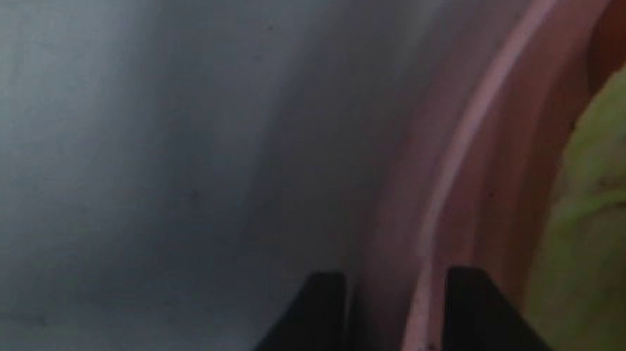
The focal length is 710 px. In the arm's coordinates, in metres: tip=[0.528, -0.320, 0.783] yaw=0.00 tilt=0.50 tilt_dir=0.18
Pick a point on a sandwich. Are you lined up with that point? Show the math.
Sandwich: at (622, 196)
Spot straight below the gripper: (338, 268)
Error right in the picture ≈ 0.048 m
Error up in the picture ≈ 0.016 m
Picture right, in the arm's axes = (cos(yaw), sin(yaw)) = (cos(0.00), sin(0.00)) = (1.000, 0.000)
Picture up, in the arm's axes = (-sin(yaw), cos(yaw)) = (0.000, 1.000)
Move = error right × picture right + error up × picture up = 0.048 × (1.000, 0.000) + 0.016 × (0.000, 1.000) = (0.048, 0.016) m
Target = tip + move = (0.528, -0.320) + (0.048, 0.016) = (0.576, -0.304) m
Length of the move = √(0.048² + 0.016²) = 0.051 m
Lined up (within 0.02 m)? 0.051 ≥ 0.02, so no
